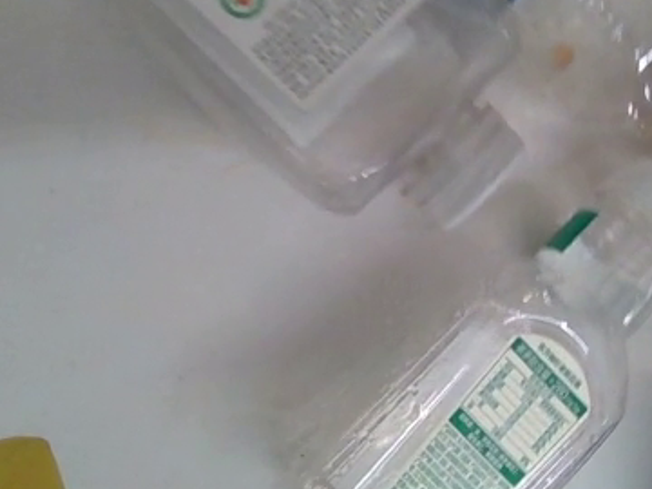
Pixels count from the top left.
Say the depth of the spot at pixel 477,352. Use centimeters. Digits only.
19.8
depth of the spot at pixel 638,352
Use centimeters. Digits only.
25.3
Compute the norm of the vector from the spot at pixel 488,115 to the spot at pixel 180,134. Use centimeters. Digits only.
10.4
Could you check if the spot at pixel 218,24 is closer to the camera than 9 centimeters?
nope
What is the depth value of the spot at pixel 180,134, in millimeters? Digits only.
247
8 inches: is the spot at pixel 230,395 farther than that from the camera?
yep
